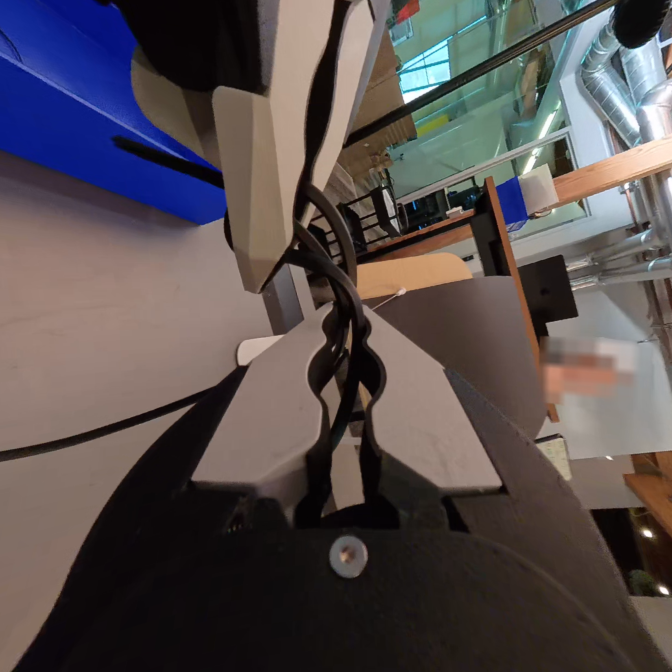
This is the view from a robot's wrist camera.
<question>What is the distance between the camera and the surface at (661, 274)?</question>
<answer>approx. 251.4 centimetres</answer>
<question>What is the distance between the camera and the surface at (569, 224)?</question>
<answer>approx. 332.4 centimetres</answer>
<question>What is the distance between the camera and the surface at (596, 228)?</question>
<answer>approx. 323.2 centimetres</answer>
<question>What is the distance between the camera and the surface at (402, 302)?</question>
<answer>approx. 44.7 centimetres</answer>
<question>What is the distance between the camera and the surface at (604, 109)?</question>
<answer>approx. 278.4 centimetres</answer>
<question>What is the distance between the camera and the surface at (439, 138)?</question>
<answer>approx. 421.6 centimetres</answer>
